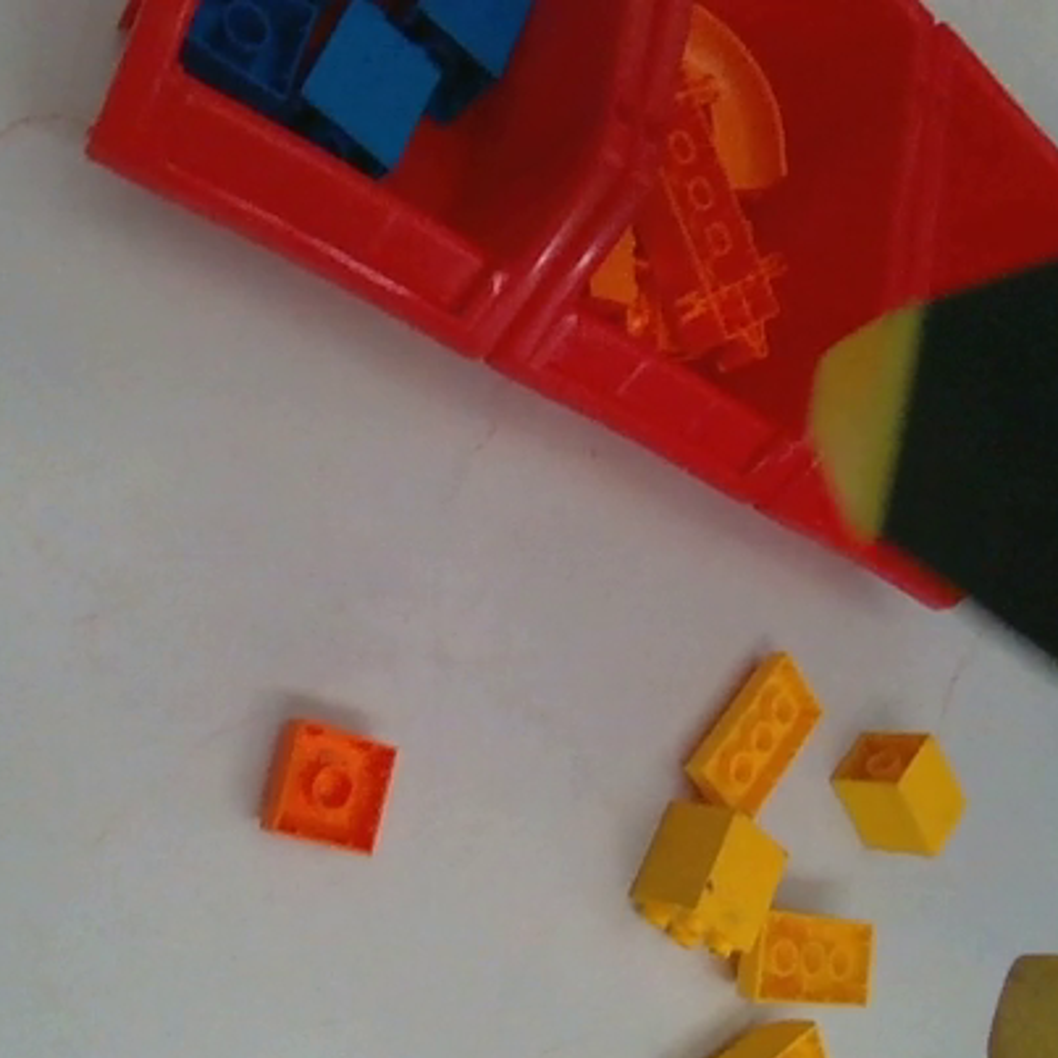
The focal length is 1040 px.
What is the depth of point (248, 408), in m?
0.292
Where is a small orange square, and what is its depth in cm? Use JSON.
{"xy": [332, 775], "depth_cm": 29.0}
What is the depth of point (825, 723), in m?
0.423
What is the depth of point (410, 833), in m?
0.311
